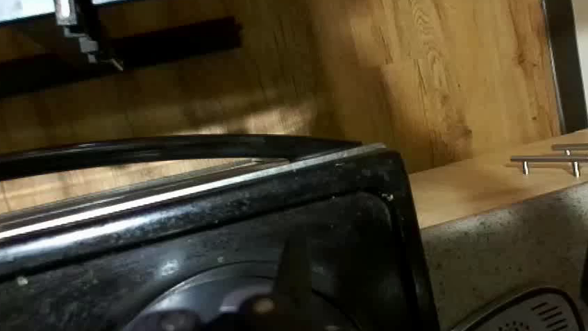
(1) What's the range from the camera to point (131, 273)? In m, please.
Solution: About 0.386 meters
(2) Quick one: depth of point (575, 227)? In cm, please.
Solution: About 51.9 centimeters
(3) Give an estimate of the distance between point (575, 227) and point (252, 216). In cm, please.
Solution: About 35.7 centimeters
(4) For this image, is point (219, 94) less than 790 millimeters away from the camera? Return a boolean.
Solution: False
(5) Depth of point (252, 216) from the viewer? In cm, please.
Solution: About 40.0 centimeters
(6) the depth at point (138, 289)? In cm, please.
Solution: About 38.7 centimeters
